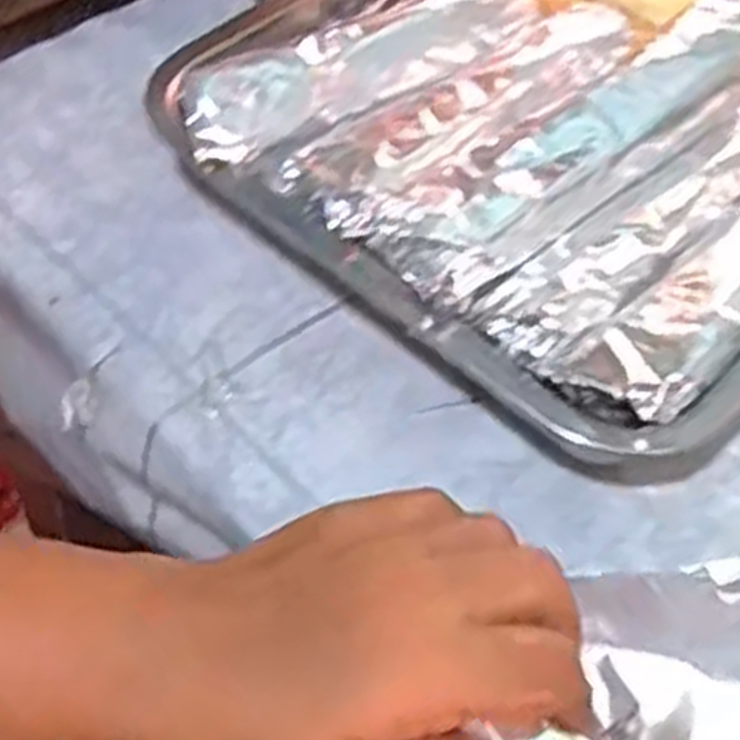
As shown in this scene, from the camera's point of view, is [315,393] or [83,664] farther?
[315,393]

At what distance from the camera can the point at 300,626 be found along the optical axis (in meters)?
0.30

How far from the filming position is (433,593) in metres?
0.30

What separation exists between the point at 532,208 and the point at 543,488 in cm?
9.5

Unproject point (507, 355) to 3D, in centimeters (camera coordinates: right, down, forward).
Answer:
(4.5, -0.4, 38.4)

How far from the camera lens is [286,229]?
1.443 feet

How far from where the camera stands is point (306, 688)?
0.29 m

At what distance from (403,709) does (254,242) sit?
0.746 feet

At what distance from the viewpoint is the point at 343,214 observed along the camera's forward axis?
0.41 m

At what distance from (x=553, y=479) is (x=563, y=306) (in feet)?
0.20

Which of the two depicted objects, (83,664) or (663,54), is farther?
(663,54)

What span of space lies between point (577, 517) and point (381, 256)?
0.373 feet

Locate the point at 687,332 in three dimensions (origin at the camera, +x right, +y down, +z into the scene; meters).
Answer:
(0.099, -0.011, 0.370)

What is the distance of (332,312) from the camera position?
0.44 meters

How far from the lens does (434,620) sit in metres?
0.30

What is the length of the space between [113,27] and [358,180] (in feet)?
0.70

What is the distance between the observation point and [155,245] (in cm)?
46.3

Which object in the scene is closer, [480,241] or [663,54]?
[480,241]

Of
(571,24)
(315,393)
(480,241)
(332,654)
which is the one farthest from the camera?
(571,24)

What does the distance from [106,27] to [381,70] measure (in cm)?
17.1

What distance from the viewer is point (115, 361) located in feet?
1.41

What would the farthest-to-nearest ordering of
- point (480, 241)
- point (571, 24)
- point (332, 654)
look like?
point (571, 24) > point (480, 241) > point (332, 654)

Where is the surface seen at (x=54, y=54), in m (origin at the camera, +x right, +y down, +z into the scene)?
(-0.149, -0.148, 0.534)
